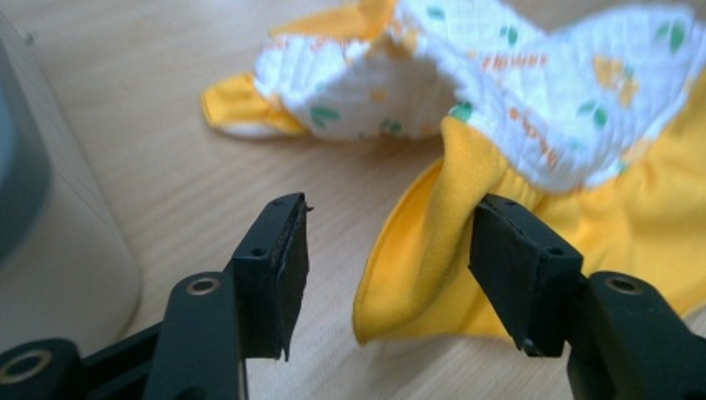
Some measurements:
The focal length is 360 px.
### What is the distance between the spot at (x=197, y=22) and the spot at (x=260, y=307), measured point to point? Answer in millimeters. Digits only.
281

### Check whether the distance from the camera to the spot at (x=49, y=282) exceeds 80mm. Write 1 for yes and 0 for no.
1

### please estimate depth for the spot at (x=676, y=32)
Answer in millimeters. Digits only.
191

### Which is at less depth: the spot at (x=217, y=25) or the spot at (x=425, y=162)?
spot at (x=425, y=162)

